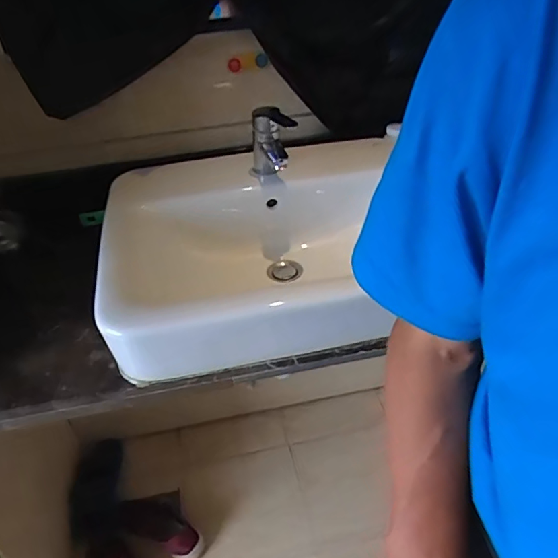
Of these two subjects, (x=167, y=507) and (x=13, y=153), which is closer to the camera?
(x=13, y=153)

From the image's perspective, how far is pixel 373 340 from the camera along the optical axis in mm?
661

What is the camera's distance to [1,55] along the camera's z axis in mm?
666

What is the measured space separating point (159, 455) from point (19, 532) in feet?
1.303

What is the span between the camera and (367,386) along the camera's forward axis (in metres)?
1.487

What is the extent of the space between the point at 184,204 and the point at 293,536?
84.8cm

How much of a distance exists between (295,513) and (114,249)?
0.832 m

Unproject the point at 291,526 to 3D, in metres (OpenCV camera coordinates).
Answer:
(0.029, 0.599, 1.192)

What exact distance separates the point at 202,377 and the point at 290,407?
86.5cm

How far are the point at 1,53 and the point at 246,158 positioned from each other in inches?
15.19

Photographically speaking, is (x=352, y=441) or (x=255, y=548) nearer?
(x=255, y=548)

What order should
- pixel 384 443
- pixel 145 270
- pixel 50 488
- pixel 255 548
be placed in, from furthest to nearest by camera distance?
1. pixel 384 443
2. pixel 255 548
3. pixel 50 488
4. pixel 145 270

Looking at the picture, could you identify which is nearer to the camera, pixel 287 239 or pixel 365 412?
pixel 287 239

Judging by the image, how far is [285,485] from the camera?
1272 mm

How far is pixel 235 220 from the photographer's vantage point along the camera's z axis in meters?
0.827

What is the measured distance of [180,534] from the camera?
1102 millimetres

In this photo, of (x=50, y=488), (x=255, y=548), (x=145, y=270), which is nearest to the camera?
(x=145, y=270)

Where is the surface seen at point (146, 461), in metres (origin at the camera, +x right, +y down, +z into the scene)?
(-0.354, 0.487, 1.318)

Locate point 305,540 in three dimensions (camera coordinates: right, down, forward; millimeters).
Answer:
(62, 618, 1165)

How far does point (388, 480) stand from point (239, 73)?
101.3cm

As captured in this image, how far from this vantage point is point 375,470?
1273 millimetres

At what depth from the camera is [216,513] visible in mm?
1218

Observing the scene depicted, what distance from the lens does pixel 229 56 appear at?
80.3 centimetres
